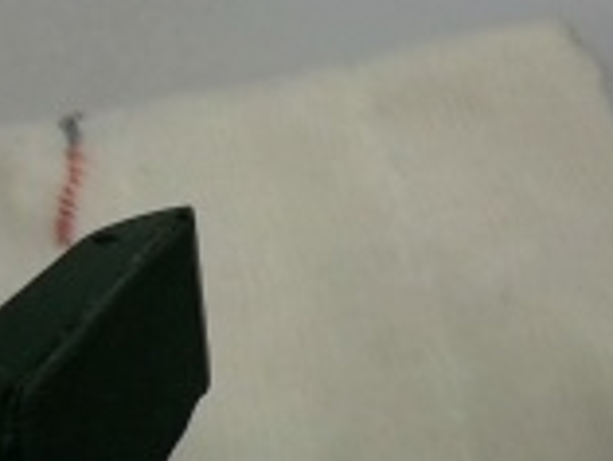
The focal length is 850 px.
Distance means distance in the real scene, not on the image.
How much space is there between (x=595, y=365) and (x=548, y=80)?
7.1cm

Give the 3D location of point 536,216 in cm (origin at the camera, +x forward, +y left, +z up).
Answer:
(16.8, -4.7, 0.3)

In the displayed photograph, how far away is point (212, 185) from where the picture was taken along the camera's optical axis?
193mm

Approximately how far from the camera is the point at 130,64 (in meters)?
0.222

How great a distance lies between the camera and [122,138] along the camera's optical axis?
0.682 feet

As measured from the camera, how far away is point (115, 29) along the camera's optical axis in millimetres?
231

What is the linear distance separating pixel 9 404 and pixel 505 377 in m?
0.102

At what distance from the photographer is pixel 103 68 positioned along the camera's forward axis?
22.4 cm

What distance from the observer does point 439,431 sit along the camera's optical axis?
0.146 meters

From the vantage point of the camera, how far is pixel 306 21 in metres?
0.216

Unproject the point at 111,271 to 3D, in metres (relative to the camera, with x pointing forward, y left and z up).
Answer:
(0.084, 0.017, -0.004)

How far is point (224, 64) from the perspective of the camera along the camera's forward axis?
21.4 cm

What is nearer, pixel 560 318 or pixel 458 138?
pixel 560 318

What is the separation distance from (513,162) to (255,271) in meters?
0.058

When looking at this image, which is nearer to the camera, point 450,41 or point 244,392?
point 244,392

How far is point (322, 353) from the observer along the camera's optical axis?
0.163m

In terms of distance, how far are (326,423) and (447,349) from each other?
2.5cm

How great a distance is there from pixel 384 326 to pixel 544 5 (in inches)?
3.66

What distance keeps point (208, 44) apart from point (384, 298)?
0.089 meters

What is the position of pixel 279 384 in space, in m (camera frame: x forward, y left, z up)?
(0.161, 0.004, -0.028)

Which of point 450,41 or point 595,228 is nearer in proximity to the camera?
point 595,228
